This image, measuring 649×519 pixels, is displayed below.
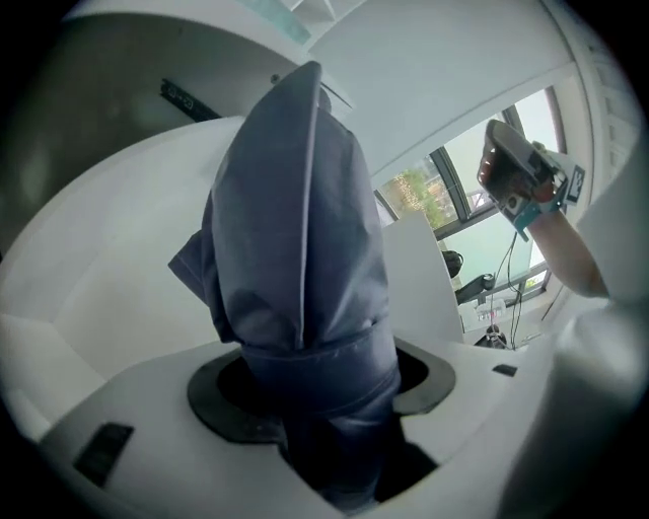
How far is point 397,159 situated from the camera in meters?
0.858

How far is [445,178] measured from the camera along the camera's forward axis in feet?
3.422

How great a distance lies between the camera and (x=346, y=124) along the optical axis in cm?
77.4

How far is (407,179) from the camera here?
4.007ft

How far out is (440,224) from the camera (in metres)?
1.416

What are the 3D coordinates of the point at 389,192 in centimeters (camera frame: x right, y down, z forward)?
(65.4, -63.8, 136.2)

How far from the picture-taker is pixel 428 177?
1135mm

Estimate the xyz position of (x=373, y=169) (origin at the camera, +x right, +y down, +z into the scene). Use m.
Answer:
(0.352, -0.608, 0.950)

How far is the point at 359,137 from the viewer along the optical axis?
0.817 m

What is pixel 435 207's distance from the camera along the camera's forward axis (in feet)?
4.289

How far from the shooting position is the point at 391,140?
0.780 m

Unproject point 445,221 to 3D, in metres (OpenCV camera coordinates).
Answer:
(1.320, -0.385, 1.368)
